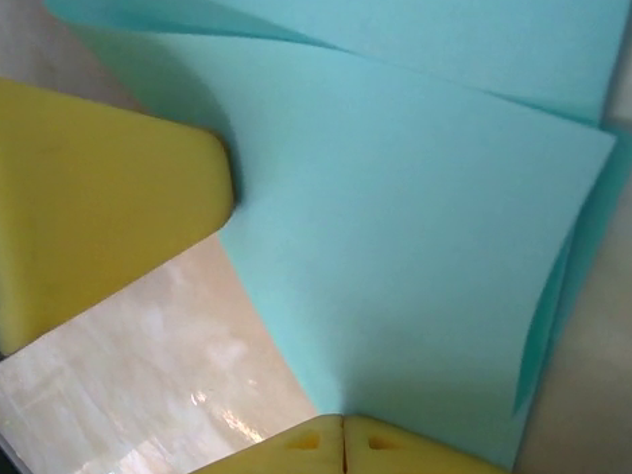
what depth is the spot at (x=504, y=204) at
60 millimeters

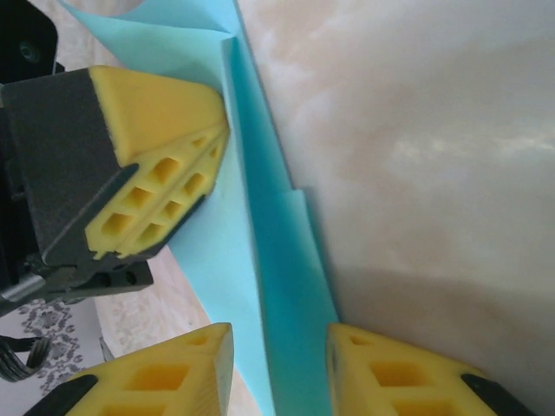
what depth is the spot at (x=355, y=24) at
72 millimeters

